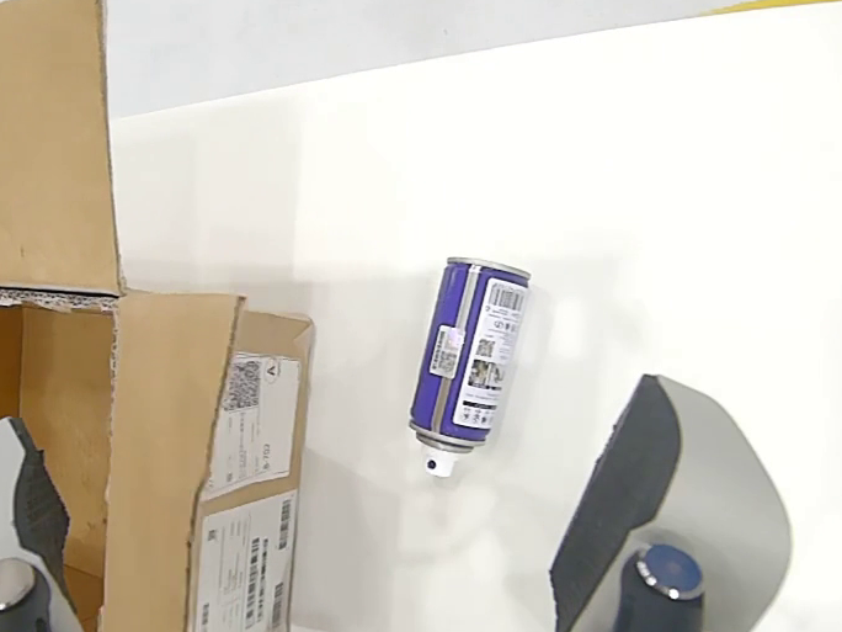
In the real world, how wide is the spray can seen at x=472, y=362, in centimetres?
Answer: Probably around 4.5 centimetres.
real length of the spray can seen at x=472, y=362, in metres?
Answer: Around 0.118 metres, longest side.
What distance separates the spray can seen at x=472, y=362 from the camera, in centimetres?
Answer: 30.1 centimetres from the camera.
